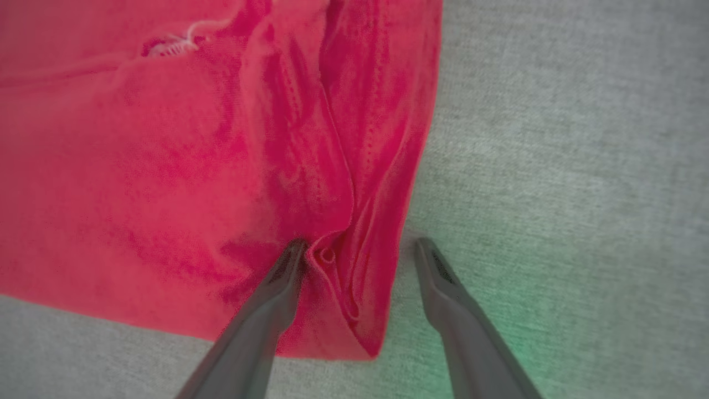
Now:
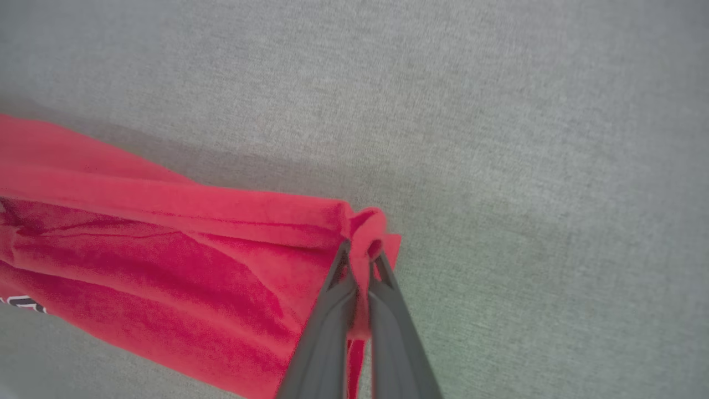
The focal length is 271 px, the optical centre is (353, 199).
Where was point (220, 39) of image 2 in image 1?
out of view
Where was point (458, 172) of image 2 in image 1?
[480, 81]
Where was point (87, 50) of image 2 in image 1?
out of view
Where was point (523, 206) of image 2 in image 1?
[595, 127]
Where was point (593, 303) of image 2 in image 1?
out of view
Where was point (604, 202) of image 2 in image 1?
out of view
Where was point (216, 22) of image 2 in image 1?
out of view
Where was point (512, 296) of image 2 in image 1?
[581, 278]
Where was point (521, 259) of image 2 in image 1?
[595, 217]
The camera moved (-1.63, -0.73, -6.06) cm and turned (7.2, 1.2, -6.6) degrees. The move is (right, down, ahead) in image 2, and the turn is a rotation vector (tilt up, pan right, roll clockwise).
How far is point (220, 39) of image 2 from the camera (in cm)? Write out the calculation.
In image 1: out of view, so can't triangulate
Depth ≈ 19.5 cm
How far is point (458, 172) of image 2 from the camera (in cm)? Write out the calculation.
In image 1: (480, 81)
Lens distortion: small
Corrected for the turn = (480, 81) rotated by (-7.2, -1.2, 6.6) degrees = (478, 134)
Disparity in y = 134 − 172 = -38 px
Pixels from centre = 134 − 199 = -65 px
Depth = (focal length × move down − pixels from centre × move ahead) ÷ disparity = (271 × (-0.73) − (-65) × (-6.06)) ÷ (-38) = (-197.83 − 393.9) ÷ (-38) = -591.73 ÷ (-38) = 15.6 cm
